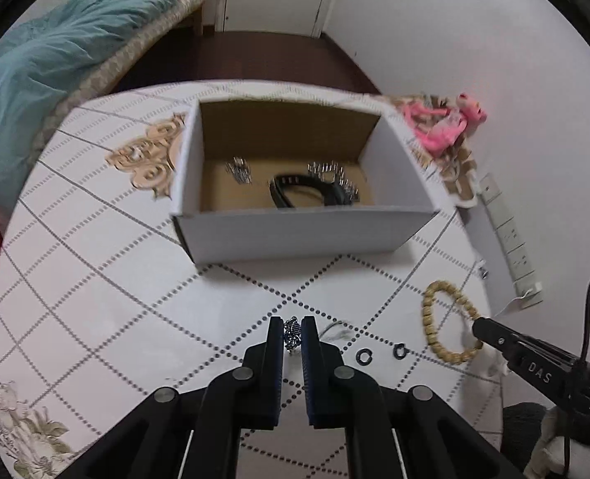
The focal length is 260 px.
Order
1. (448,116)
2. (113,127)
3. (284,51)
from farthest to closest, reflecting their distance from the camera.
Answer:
(284,51) → (448,116) → (113,127)

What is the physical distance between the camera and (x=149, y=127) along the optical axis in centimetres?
25.4

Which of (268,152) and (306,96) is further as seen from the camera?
(306,96)

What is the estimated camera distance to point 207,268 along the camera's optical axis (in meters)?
0.188

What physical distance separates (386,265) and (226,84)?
33.6 cm

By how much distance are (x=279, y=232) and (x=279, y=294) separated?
0.055 m

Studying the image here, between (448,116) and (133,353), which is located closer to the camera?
(133,353)

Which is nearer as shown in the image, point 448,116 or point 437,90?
point 448,116

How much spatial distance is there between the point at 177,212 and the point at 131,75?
1666 mm

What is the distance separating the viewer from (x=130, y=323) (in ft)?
0.507

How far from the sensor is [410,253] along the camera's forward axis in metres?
0.235

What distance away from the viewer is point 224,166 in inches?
9.34

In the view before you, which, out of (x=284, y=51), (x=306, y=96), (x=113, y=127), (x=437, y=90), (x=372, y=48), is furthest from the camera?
(x=284, y=51)

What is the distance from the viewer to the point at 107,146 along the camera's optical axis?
23.0 cm

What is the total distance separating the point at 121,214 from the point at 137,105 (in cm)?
19.9

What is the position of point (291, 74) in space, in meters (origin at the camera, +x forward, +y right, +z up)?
(1.272, -0.013, 0.978)

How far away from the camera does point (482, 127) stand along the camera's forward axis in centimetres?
63.4

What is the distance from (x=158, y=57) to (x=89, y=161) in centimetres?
168.3

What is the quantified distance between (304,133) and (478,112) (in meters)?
0.785

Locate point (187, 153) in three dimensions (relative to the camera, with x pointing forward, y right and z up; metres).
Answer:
(0.148, -0.069, 0.057)

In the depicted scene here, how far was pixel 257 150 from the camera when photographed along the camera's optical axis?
243 mm

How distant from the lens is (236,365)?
15.9 cm

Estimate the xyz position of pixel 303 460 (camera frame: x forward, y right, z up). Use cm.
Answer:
(13.1, 0.7, -15.8)
